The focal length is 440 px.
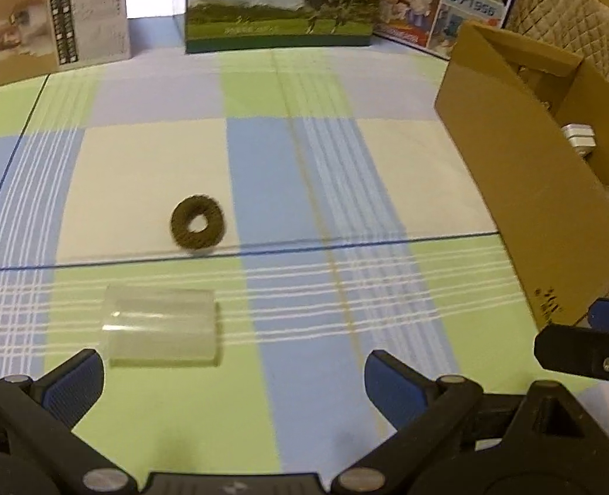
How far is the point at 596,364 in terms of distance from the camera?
0.448ft

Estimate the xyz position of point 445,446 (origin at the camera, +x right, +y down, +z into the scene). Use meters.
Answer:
(0.029, 0.038, 0.076)

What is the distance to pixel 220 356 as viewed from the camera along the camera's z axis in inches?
10.99

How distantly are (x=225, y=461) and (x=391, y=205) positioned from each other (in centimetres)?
26.2

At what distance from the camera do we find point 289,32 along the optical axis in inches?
21.00

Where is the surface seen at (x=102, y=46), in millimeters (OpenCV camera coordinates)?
(-235, -246, 446)

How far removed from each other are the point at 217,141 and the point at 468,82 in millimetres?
280

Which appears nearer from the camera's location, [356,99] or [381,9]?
[356,99]

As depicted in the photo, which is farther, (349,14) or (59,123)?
(349,14)

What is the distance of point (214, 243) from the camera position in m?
0.33

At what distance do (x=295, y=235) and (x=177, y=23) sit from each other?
38.7cm

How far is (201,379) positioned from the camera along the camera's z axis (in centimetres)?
26.5

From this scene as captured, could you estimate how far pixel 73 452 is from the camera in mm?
61

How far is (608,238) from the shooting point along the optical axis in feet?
0.85

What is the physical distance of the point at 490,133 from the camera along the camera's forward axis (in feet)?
1.33

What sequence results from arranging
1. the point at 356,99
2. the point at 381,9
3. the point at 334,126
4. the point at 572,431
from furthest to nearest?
1. the point at 381,9
2. the point at 356,99
3. the point at 334,126
4. the point at 572,431

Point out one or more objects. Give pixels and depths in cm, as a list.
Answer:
- checked tablecloth (365, 169): 42.1 cm

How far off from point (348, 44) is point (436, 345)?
1.482ft
